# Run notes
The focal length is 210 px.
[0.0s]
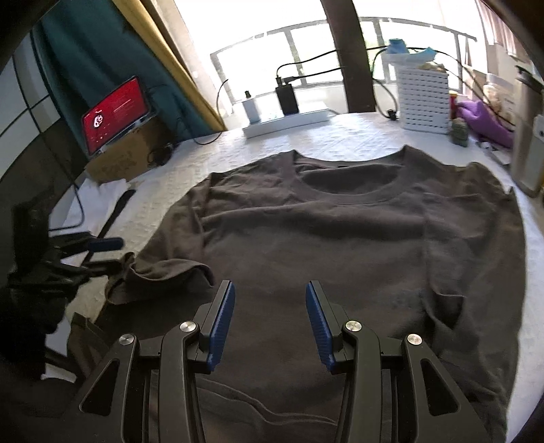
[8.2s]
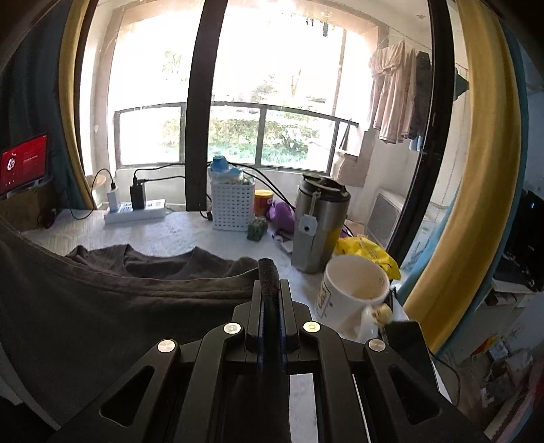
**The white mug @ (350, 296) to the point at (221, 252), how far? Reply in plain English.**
~27.4cm

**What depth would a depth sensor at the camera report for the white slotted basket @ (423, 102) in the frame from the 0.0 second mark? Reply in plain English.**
Close to 22.1cm.

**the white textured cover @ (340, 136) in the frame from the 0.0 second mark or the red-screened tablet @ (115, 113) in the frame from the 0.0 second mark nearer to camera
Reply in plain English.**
The white textured cover is the nearer one.

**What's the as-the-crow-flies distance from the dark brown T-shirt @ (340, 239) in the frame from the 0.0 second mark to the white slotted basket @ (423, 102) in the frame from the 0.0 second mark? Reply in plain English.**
About 28.8cm, straight-line.

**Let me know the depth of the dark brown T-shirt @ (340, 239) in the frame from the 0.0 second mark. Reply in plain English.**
Somewhere near 18.3cm.

